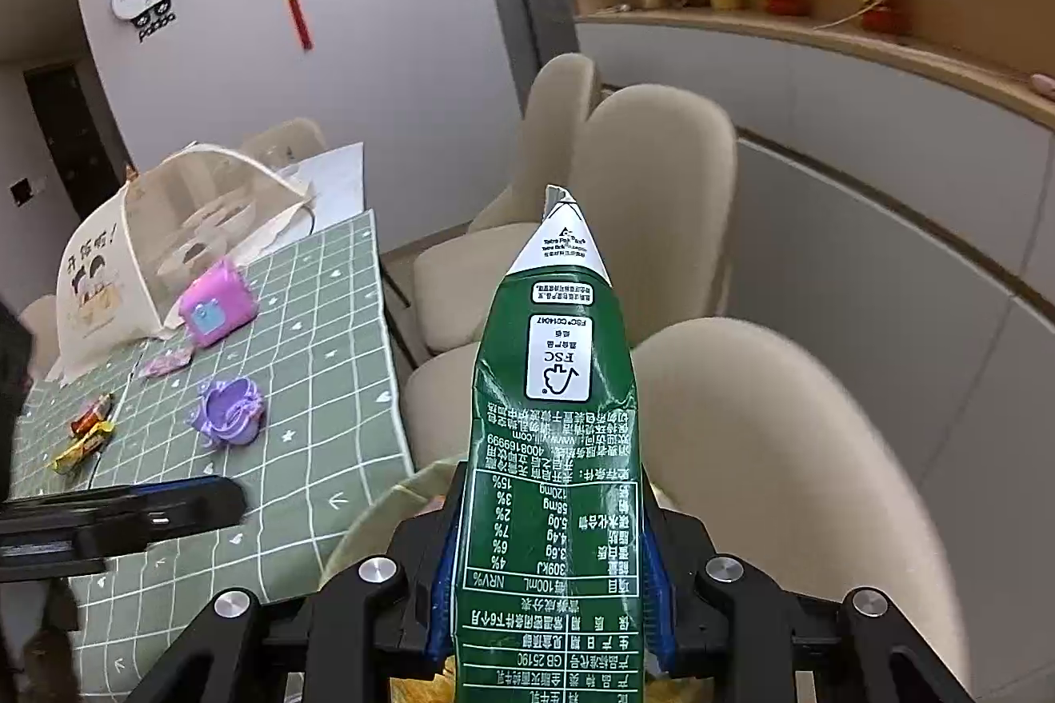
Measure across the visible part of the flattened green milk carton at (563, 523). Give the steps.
Real size ≈ 3.5 cm
Edges: (455, 523), (643, 523)
Apparent size = 643 − 455 = 188 px
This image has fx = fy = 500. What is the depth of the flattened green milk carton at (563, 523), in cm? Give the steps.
Distance = focal length × real size / apparent size = 500 × 3.5 / 188 = 9.3 cm
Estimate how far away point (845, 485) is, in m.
0.161
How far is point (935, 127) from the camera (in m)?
0.394
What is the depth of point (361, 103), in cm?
183.9
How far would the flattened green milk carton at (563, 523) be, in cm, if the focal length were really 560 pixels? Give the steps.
Distance = focal length × real size / apparent size = 560 × 3.5 / 188 = 10.4 cm
